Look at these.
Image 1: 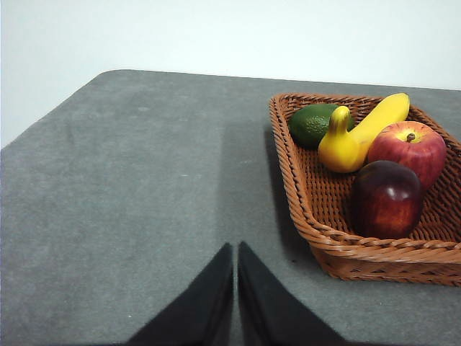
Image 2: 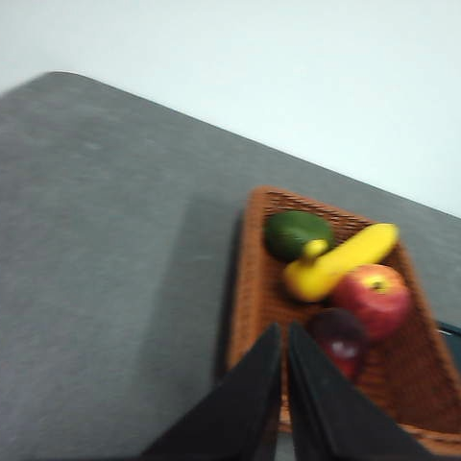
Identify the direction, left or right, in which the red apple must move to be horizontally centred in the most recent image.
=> left
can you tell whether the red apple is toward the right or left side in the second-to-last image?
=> right
